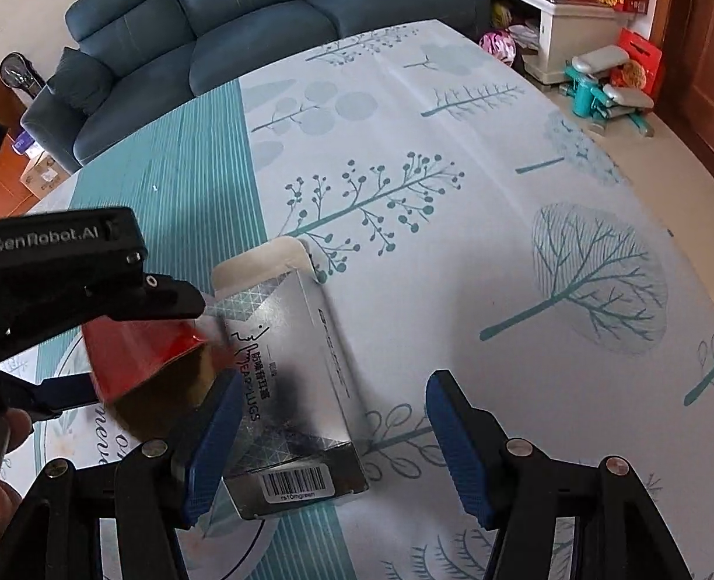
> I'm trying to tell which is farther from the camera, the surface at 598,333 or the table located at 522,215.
table located at 522,215
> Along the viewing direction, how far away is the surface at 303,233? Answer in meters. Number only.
0.227
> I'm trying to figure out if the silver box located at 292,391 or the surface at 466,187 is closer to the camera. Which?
silver box located at 292,391
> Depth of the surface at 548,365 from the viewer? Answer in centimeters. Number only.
16.0
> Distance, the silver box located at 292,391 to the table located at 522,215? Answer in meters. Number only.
0.169
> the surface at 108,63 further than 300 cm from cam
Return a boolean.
False
